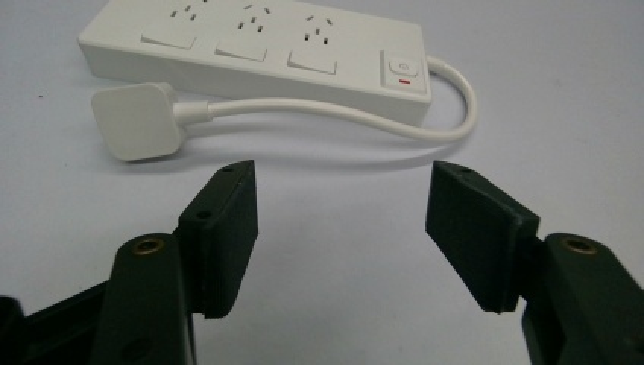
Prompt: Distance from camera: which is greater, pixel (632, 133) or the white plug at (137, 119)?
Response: pixel (632, 133)

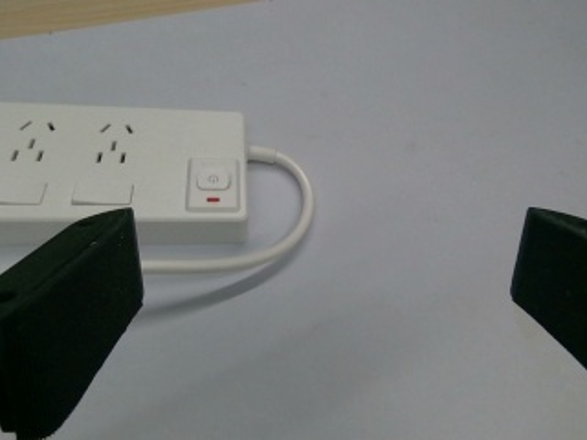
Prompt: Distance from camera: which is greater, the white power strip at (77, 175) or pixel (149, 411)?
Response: white power strip at (77, 175)

